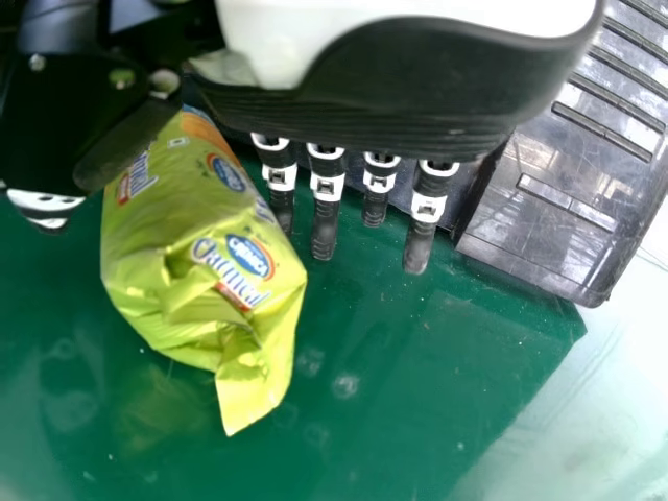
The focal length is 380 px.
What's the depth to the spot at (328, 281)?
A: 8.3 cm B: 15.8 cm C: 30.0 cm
B

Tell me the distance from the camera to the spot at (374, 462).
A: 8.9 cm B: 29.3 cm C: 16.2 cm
A

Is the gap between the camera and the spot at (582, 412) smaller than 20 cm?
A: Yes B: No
A

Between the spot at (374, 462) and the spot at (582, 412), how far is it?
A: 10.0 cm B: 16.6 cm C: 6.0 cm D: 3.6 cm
A

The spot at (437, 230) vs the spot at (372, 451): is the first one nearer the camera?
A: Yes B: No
B

